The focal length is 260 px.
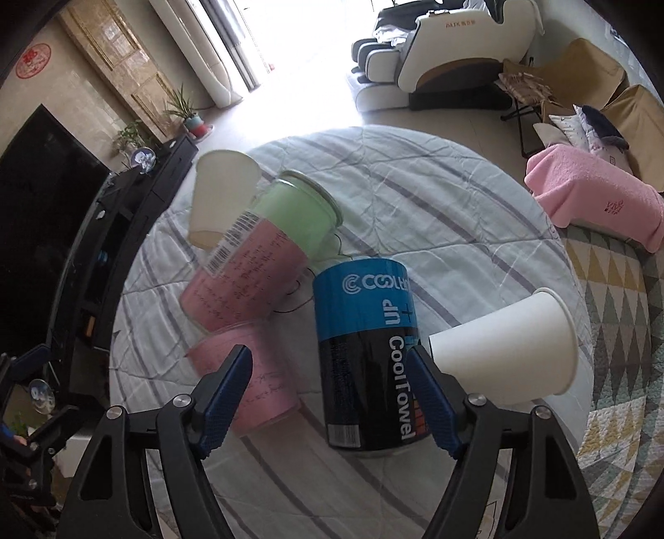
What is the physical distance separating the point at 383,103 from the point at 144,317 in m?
1.647

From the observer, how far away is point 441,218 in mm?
205

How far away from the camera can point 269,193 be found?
0.179m

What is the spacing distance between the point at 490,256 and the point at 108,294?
5.306 feet

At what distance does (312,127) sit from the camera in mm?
1415

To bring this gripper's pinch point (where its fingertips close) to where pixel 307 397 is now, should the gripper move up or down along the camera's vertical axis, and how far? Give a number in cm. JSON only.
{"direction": "down", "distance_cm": 4.9}

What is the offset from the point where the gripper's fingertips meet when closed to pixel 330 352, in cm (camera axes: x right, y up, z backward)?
(0.1, -0.1, -0.7)

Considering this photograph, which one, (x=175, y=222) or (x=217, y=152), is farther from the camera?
(x=175, y=222)

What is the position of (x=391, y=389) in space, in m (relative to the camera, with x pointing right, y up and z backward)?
(0.032, -0.053, -0.118)

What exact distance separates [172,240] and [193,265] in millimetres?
65

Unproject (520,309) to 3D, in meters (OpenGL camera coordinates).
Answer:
(0.115, -0.015, -0.120)

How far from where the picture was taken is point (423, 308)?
0.184m

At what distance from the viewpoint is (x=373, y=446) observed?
0.107 m

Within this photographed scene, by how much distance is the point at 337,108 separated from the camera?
56.74 inches

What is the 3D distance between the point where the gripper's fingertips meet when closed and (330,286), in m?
0.040

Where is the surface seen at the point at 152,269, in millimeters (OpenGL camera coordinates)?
(-223, 19, -270)

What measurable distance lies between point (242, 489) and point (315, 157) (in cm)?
34.3

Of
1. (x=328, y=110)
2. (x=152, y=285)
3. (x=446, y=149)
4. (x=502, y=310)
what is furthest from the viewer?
(x=328, y=110)

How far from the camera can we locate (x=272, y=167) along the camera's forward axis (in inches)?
10.96

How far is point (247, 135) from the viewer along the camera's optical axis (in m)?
1.556

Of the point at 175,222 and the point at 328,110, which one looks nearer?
the point at 175,222

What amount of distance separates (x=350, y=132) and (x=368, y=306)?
0.240 meters

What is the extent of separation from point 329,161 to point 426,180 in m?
0.106

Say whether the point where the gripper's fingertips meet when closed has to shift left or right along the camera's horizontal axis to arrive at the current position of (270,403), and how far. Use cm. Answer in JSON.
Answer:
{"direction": "left", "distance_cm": 3.6}

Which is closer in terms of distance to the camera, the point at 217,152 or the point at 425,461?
the point at 425,461

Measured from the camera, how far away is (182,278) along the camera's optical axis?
25.1cm

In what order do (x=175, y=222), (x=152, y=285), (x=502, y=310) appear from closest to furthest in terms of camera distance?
(x=502, y=310) < (x=152, y=285) < (x=175, y=222)
